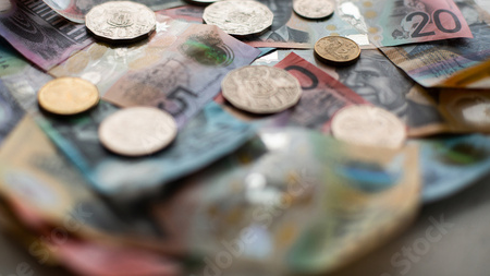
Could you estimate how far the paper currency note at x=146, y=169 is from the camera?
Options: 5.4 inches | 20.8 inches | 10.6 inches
10.6 inches
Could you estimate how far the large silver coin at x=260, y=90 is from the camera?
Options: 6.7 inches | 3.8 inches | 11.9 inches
11.9 inches
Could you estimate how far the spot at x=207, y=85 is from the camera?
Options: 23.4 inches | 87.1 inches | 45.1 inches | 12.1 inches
12.1 inches
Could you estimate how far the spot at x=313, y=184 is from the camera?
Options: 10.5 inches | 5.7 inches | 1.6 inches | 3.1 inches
10.5 inches
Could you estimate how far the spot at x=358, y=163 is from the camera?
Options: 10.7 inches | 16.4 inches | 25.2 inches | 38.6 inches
10.7 inches
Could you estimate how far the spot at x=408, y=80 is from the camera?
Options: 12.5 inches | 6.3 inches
12.5 inches
